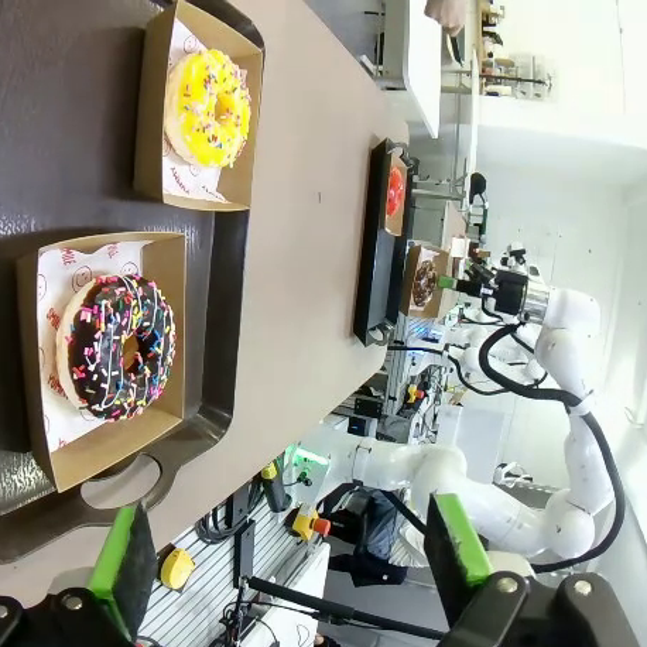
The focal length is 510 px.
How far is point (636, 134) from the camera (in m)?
3.572
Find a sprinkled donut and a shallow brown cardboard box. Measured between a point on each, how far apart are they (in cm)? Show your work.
Sprinkled donut: at (110, 380), depth ≈ 29.2 cm
Shallow brown cardboard box: at (79, 459), depth ≈ 31.0 cm
Difference in the image plane ≈ 6.2 cm
Depth difference = 31.0 - 29.2 = 1.8 cm
Total distance = √(difference in the image plane² + depth difference²) = √(6.2² + 1.8²) = 6.5 cm
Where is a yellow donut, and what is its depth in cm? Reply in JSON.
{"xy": [208, 102], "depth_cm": 33.4}
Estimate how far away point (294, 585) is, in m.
1.227
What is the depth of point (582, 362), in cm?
87.9
